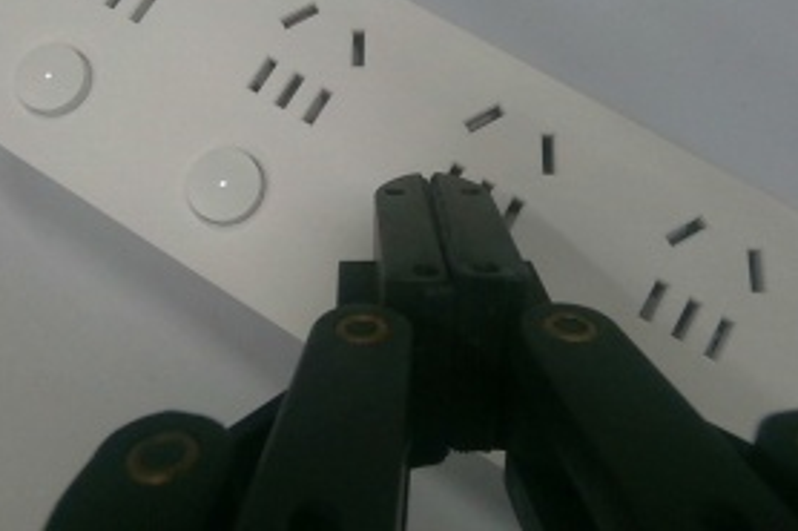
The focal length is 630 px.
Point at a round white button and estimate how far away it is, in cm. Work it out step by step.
Location: (53, 70)
Opposite edges: (15, 78), (90, 78)
Span in the image = 90 − 15 = 75 px
Actual span ≈ 1.5 cm
Distance = focal length × actual span ÷ span in the image = 630 × 1.5 ÷ 75 = 12.6 cm
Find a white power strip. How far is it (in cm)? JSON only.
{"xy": [199, 73], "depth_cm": 12.1}
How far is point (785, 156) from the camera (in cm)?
14.5
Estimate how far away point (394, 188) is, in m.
0.095
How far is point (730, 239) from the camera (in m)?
0.110
